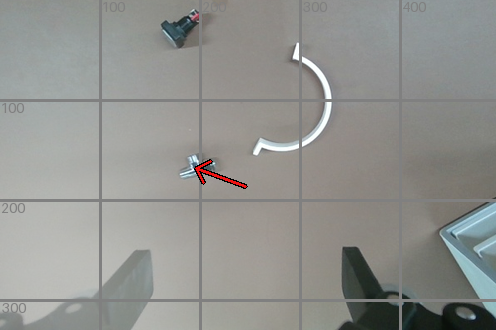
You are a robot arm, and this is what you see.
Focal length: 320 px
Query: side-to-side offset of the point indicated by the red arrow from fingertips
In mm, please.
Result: 112 mm to the left
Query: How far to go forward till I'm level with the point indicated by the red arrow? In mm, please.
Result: 378 mm
